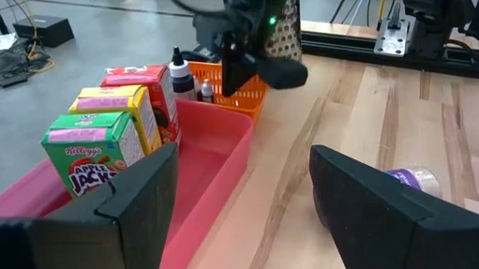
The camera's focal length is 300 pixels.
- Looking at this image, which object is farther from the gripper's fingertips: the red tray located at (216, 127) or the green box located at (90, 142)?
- the red tray
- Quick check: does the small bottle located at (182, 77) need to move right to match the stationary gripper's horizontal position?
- yes
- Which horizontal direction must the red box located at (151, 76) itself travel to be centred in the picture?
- right
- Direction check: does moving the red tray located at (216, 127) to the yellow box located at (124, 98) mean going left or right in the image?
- left
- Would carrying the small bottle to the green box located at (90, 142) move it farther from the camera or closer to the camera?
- closer
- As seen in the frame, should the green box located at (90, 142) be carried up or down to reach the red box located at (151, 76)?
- up
